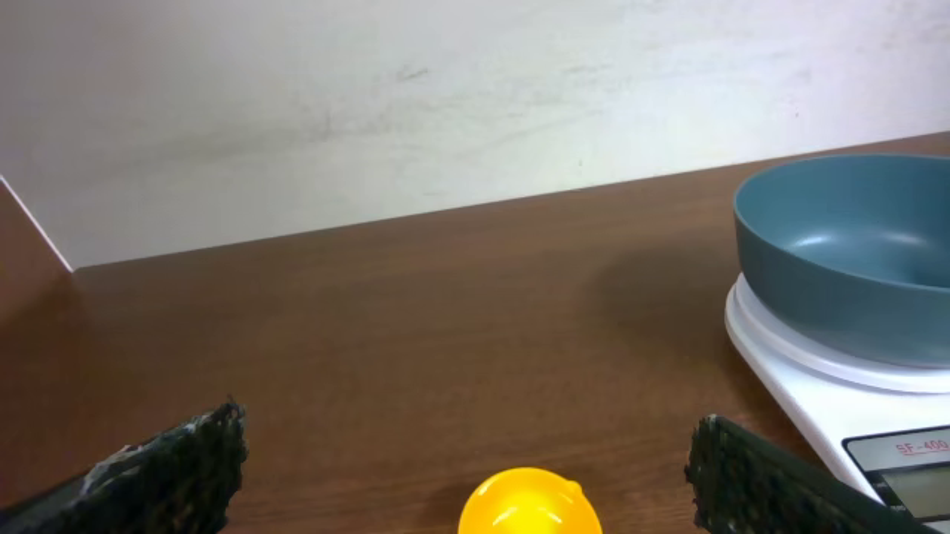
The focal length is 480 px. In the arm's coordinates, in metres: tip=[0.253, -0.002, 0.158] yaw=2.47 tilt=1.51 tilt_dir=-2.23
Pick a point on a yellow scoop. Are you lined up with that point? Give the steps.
Yellow scoop: at (526, 502)
Going straight down, the gripper lands: below the image
Gap right in the image ≈ 0.001 m
Gap up in the image ≈ 0.084 m
Image right, in the arm's axes = (cos(yaw), sin(yaw)) = (cos(2.47), sin(2.47)) = (-0.783, 0.622)
Image up, in the arm's axes = (-sin(yaw), cos(yaw)) = (-0.622, -0.783)
Move = gap right * image right + gap up * image up = 0.001 * (-0.783, 0.622) + 0.084 * (-0.622, -0.783) = (-0.053, -0.065) m
New position = tip + move = (0.253, -0.002) + (-0.053, -0.065) = (0.200, -0.067) m
Length of the move = sqrt((-0.053)^2 + (-0.065)^2) = 0.084 m
Lined up (within 0.02 m)? 0.084 >= 0.02, so no
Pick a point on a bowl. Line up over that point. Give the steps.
Bowl: at (842, 215)
Going straight down, the gripper lands: below the image
Gap right in the image ≈ 0.249 m
Gap up in the image ≈ 0.249 m
Image right, in the arm's axes = (cos(yaw), sin(yaw)) = (cos(2.47), sin(2.47)) = (-0.783, 0.622)
Image up, in the arm's axes = (-sin(yaw), cos(yaw)) = (-0.622, -0.783)
Move = gap right * image right + gap up * image up = 0.249 * (-0.783, 0.622) + 0.249 * (-0.622, -0.783) = (-0.350, -0.040) m
New position = tip + move = (0.253, -0.002) + (-0.350, -0.040) = (-0.097, -0.042) m
Length of the move = sqrt((-0.350)^2 + (-0.040)^2) = 0.352 m
Lined up to begin with (within 0.02 m)? 0.352 >= 0.02, so no
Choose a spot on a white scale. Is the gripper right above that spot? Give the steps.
White scale: at (866, 407)
Going straight down, the gripper lands: below the image
Gap right in the image ≈ 0.187 m
Gap up in the image ≈ 0.117 m
Image right, in the arm's axes = (cos(yaw), sin(yaw)) = (cos(2.47), sin(2.47)) = (-0.783, 0.622)
Image up, in the arm's axes = (-sin(yaw), cos(yaw)) = (-0.622, -0.783)
Move = gap right * image right + gap up * image up = 0.187 * (-0.783, 0.622) + 0.117 * (-0.622, -0.783) = (-0.219, 0.025) m
New position = tip + move = (0.253, -0.002) + (-0.219, 0.025) = (0.034, 0.023) m
Length of the move = sqrt((-0.219)^2 + 0.025^2) = 0.220 m
Lined up (within 0.02 m)? 0.220 >= 0.02, so no
